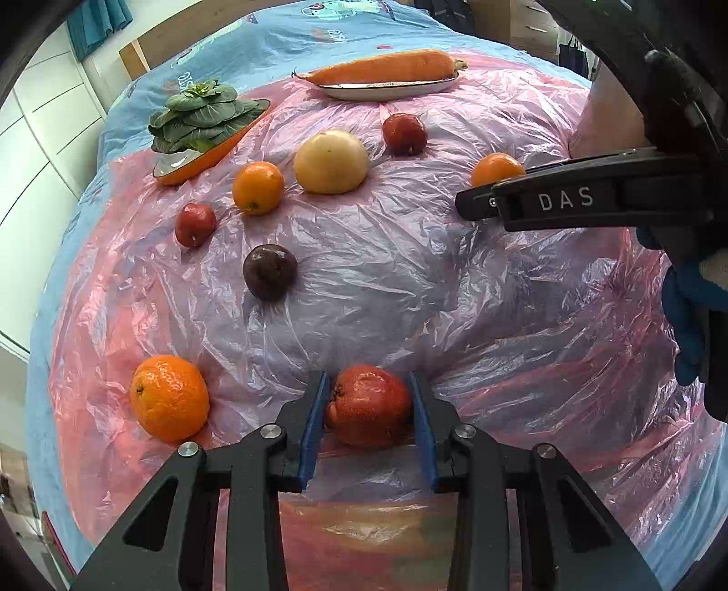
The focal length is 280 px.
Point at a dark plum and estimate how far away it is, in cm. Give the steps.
Position in the image: (269, 271)
Opposite edges: (251, 293), (287, 249)
Size in pixels = √((287 − 251)² + (293 − 249)²) = 57 px
True size ≈ 2.9 cm
Distance from the camera = focal length × true size ÷ size in pixels = 280 × 2.9 ÷ 57 = 14.2 cm
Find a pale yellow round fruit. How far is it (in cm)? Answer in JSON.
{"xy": [330, 162], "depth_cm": 16.2}
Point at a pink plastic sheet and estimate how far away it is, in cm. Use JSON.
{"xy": [409, 282], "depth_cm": 13.0}
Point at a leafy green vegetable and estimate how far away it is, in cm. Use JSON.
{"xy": [199, 118], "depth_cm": 21.0}
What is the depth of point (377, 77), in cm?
25.3
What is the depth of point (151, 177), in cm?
25.8
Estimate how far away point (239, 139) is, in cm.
22.5
